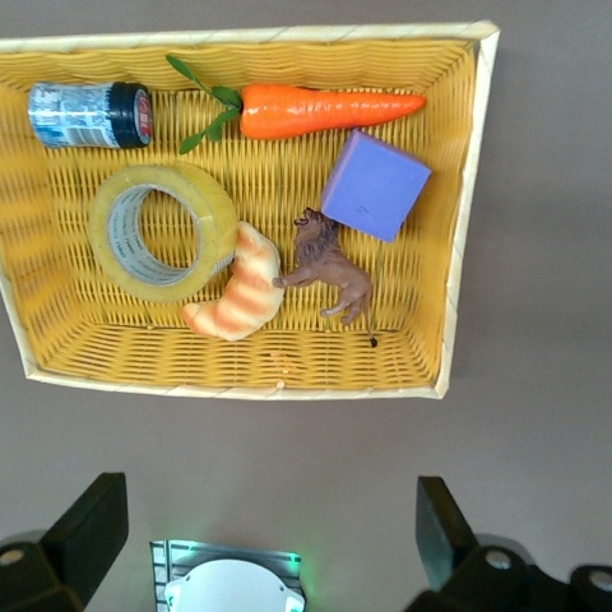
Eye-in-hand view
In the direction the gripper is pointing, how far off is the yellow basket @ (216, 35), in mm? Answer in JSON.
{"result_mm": 187}
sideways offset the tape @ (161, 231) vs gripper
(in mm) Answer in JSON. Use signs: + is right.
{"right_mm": -122}
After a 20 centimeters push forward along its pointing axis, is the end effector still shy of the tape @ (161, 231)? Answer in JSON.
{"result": true}
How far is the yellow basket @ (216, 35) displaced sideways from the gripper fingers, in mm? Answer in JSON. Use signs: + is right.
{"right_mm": -49}
